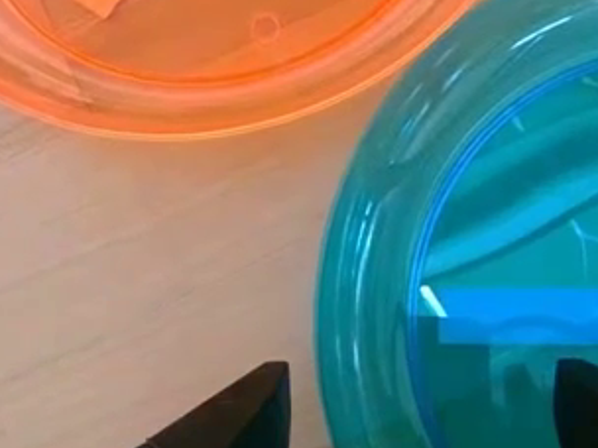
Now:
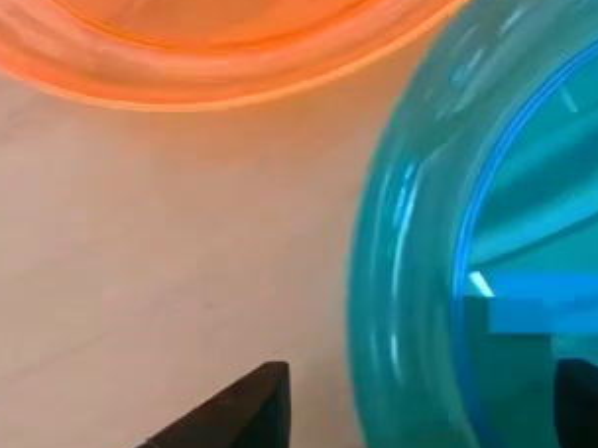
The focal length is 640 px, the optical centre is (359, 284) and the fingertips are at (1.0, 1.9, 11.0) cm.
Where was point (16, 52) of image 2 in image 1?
[2, 77]
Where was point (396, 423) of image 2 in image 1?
[359, 425]
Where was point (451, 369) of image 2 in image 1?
[408, 375]
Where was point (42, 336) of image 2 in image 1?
[22, 348]
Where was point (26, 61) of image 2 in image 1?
[12, 87]
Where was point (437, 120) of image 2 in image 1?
[389, 168]
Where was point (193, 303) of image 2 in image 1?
[167, 319]
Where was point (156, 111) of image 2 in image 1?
[135, 139]
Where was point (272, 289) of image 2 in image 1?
[243, 304]
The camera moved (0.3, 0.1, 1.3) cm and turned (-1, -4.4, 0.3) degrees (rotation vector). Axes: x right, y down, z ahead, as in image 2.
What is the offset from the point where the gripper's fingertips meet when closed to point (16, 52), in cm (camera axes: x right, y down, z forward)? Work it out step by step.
Same point in image 1: (2, 77)
Lens distortion: small
Corrected for the turn = (2, 77) rotated by (1, 4.4, -0.3) degrees = (61, 75)
Shift in x = 61 - 16 = 45 px
Pixels from centre = 61 - 359 = -298 px
Depth = (focal length * move right - pixels from centre * move ahead) / shift = (640 * 0.3 - (-298) * 1.3) / 45 = (192 - (-387.4)) / 45 = 579.4 / 45 = 12.9 cm
Right of the camera: about -7.0 cm
Down from the camera: about -4.8 cm
Offset = (right, down, depth) - fingertips = (-7.0, -4.8, 12.9) - (1.0, 1.9, 11.0) = (-8.0, -6.7, 1.9) cm
Between the fingers? no
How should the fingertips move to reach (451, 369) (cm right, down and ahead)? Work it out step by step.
Same point in image 1: (408, 375)
Lens distortion: small
Corrected for the turn = (408, 375) rotated by (1, 4.4, -0.3) degrees = (458, 364)
Shift in x = 458 - 451 = 7 px, too small to triangulate
Estimated depth: about 11.7 cm
Right of the camera = (x - centre x) * depth / focal length = (451 - 359) * 11.7 / 640 = 1.7 cm
Down from the camera = (y - centre y) * depth / focal length = (369 - 284) * 11.7 / 640 = 1.6 cm
Offset = (right, down, depth) - fingertips = (1.7, 1.6, 11.7) - (1.0, 1.9, 11.0) = (0.7, -0.3, 0.7) cm
Between the fingers? maybe
